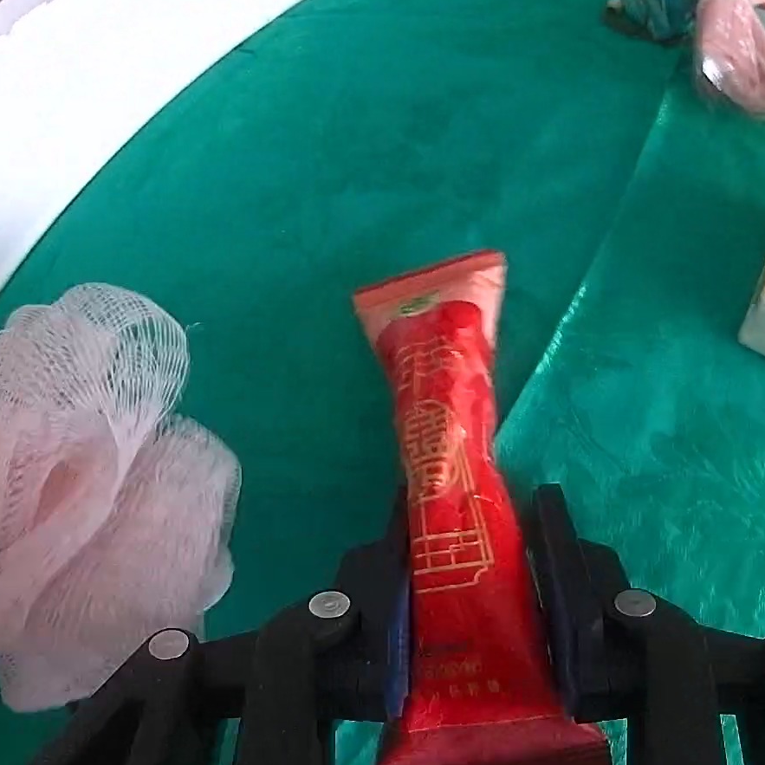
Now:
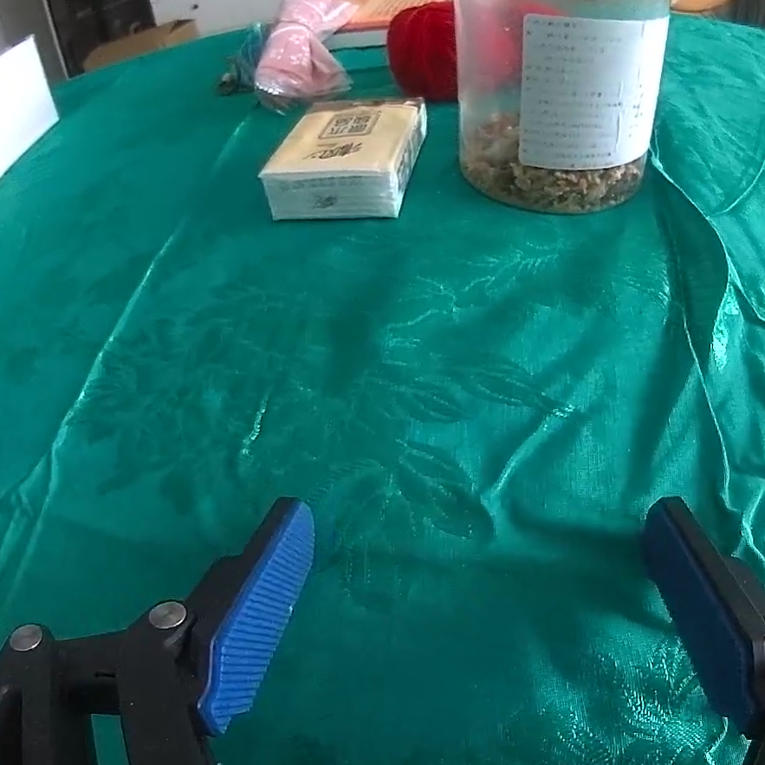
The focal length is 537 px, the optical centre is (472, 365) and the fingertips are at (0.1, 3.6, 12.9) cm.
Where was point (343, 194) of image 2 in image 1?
out of view
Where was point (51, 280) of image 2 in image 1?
[366, 251]
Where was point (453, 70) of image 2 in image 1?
out of view
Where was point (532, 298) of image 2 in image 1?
out of view
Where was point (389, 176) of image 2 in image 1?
out of view
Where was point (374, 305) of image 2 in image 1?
out of view
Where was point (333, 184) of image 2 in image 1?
out of view
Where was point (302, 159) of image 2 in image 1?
out of view
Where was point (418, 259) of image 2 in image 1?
out of view
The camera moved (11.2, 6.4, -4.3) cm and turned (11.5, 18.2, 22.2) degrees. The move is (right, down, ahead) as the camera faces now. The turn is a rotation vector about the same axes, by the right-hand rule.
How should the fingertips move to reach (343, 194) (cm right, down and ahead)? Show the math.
Same point in image 1: out of view, so can't triangulate
Depth: about 19.6 cm
Right of the camera: about -5.0 cm
Down from the camera: about -6.6 cm
Offset = (right, down, depth) - fingertips = (-5.0, -6.6, 19.6) - (0.1, 3.6, 12.9) = (-5.1, -10.2, 6.7) cm
Between the fingers? no
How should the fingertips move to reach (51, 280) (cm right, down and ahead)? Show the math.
Same point in image 1: (366, 251)
Lens distortion: too large to triangulate
Depth: about 19.8 cm
Right of the camera: about -20.4 cm
Down from the camera: about -4.1 cm
Offset = (right, down, depth) - fingertips = (-20.4, -4.1, 19.8) - (0.1, 3.6, 12.9) = (-20.5, -7.7, 6.9) cm
Between the fingers? no
